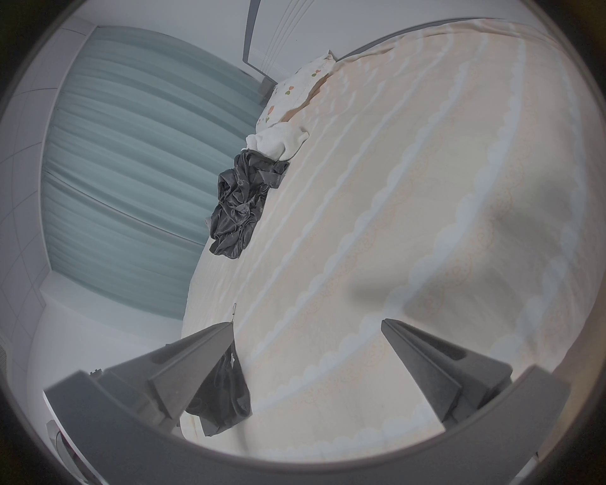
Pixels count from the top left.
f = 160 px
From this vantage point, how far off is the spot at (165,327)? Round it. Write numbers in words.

One hundred ninety-two centimetres

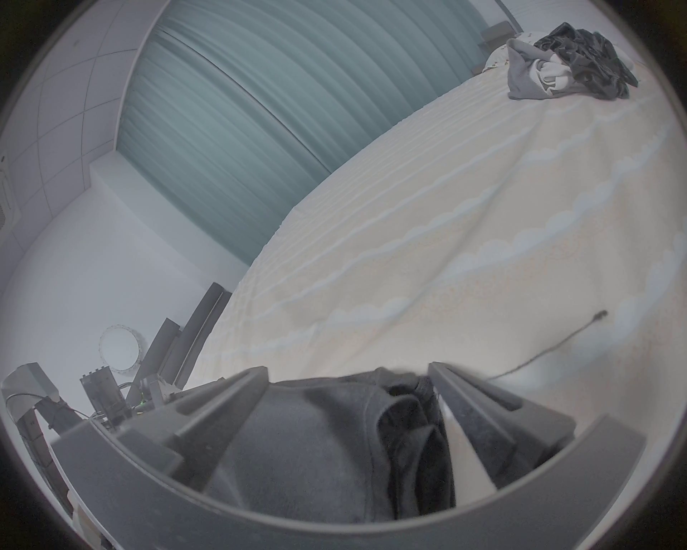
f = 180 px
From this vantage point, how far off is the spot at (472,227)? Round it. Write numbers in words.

Thirteen centimetres

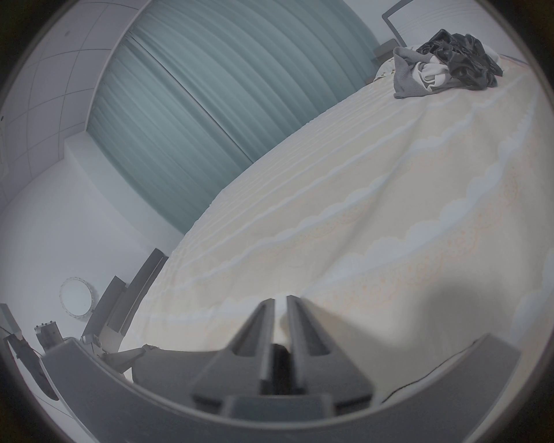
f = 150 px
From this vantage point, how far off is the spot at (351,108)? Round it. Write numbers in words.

Forty-three centimetres

